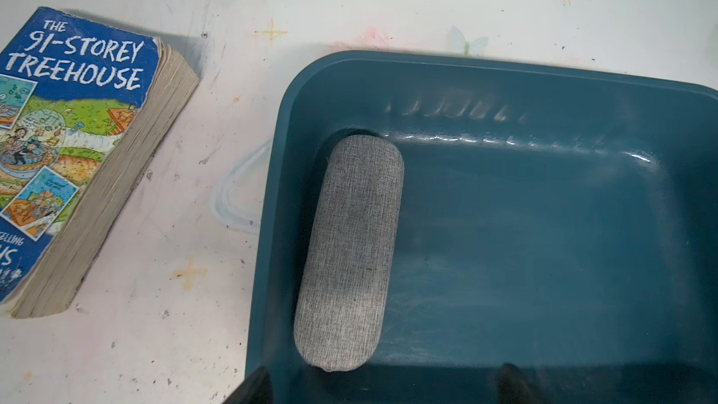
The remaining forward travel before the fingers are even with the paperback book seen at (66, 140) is 143 mm.
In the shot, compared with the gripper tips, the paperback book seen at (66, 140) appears higher.
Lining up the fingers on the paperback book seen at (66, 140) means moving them 227 mm left and 31 mm up.
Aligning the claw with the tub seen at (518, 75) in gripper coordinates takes 96 mm right and 69 mm up.
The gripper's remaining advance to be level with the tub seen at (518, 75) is 162 mm.
